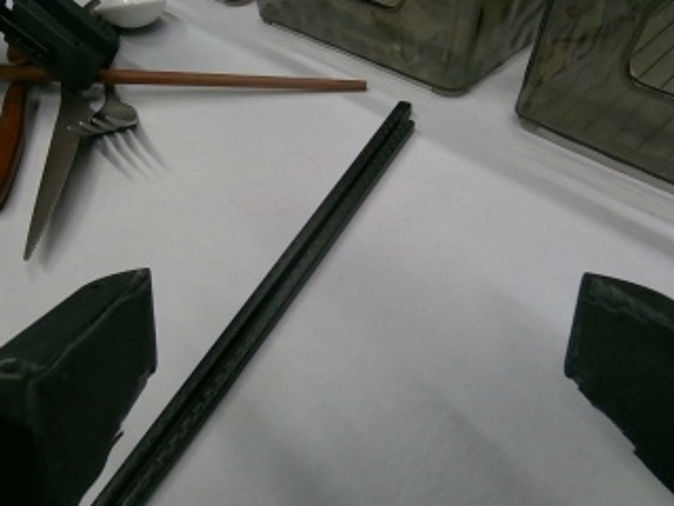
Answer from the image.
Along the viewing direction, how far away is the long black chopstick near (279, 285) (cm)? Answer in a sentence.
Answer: It's roughly 15.2 cm from the lens.
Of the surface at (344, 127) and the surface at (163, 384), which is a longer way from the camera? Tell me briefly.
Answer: Probably the surface at (344, 127).
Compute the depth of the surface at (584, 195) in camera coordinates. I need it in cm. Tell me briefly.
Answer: 17.3 cm from the camera.
